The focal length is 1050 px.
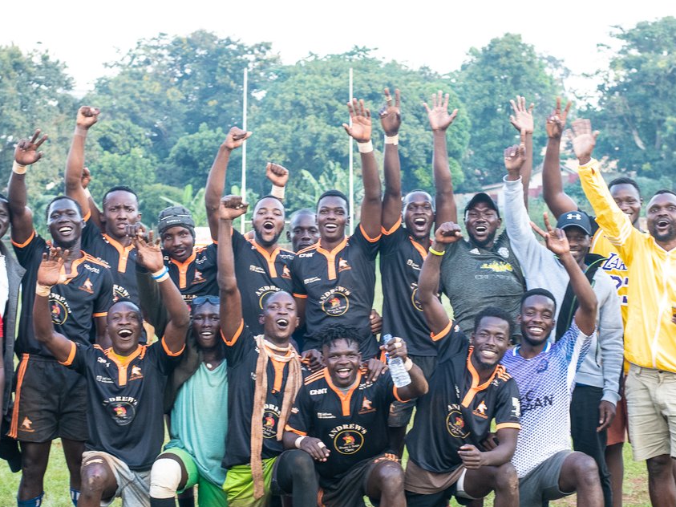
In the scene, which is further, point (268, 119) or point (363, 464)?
point (268, 119)

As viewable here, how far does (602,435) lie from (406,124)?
46.8 m

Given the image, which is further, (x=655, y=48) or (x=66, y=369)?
(x=655, y=48)

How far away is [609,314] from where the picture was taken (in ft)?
22.5

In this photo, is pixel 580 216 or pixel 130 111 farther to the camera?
pixel 130 111

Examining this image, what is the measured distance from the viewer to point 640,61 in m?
59.4

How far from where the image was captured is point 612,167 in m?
61.0

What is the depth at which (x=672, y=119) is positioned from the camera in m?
57.0

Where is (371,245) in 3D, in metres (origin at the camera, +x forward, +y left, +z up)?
(7.26, -0.23, 0.06)

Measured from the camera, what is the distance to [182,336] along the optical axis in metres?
6.63

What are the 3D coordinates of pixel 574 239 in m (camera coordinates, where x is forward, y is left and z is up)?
(7.00, -1.57, 0.09)

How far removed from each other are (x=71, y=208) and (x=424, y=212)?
2.37 meters

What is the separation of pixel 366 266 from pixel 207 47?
64.2 m

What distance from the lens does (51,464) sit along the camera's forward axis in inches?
387

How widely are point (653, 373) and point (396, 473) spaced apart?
1.75m

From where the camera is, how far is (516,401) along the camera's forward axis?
6.39 meters

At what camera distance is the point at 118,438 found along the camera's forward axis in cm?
650

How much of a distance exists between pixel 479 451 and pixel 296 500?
1146 mm

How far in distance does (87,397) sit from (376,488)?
1920mm

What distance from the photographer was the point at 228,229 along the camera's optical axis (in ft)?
22.1

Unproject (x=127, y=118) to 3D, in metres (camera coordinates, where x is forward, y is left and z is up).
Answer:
(63.78, 12.78, 8.18)
